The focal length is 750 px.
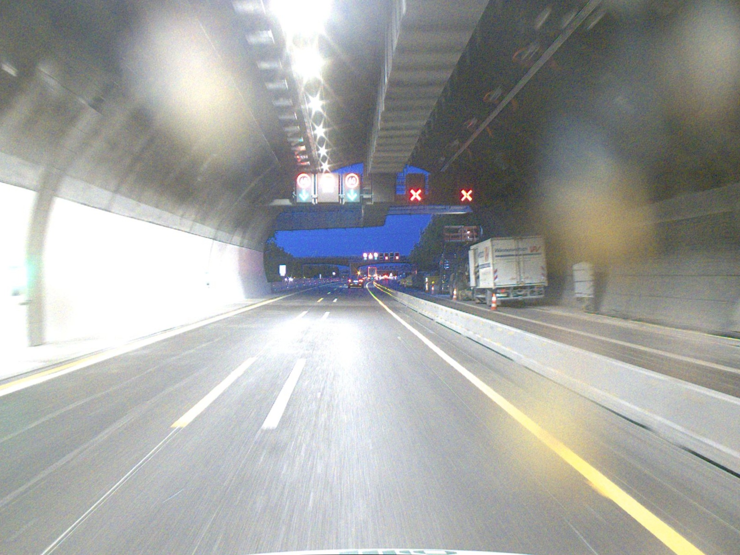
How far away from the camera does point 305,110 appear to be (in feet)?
89.3

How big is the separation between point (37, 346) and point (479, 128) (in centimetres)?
2084

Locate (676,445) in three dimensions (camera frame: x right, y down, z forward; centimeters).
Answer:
(280, 146, 688)

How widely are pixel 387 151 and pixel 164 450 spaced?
24839mm

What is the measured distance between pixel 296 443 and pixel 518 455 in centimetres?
200

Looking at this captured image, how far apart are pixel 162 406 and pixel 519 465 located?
4.41 m

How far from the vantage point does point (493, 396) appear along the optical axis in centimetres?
969

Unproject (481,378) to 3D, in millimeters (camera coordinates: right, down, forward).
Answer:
(1697, 1457, 11395)

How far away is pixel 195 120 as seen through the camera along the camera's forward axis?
68.6 ft

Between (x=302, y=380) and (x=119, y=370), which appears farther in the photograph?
(x=119, y=370)

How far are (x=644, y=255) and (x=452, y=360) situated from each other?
1542cm

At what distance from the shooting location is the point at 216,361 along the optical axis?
13133 mm

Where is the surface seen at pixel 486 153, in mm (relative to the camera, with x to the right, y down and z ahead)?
(5481, -5560, 35123)

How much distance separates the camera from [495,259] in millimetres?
35278

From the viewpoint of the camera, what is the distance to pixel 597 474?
5873 millimetres

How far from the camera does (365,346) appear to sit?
16186 millimetres

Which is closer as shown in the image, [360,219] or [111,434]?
[111,434]

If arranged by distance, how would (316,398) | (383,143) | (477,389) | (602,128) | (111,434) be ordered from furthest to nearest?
1. (383,143)
2. (602,128)
3. (477,389)
4. (316,398)
5. (111,434)

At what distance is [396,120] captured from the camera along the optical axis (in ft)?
80.6

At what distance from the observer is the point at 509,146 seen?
32200 mm

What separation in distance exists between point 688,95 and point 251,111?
1265 cm

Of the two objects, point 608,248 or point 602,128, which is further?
point 608,248

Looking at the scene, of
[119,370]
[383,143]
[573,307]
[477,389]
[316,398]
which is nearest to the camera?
[316,398]
